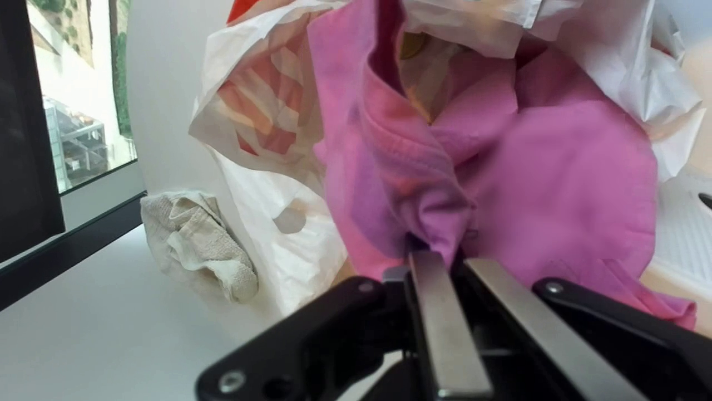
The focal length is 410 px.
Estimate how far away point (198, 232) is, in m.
0.66
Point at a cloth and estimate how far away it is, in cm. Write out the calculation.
Pixel: (198, 255)
Edge pixels: (164, 193), (221, 294)
Apparent size = √((221 − 164)² + (294 − 193)²) = 116 px
True size ≈ 19.9 cm
Distance = focal length × true size ÷ apparent size = 410 × 19.9 ÷ 116 = 70.3 cm
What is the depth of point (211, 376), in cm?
8.1
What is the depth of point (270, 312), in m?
0.71
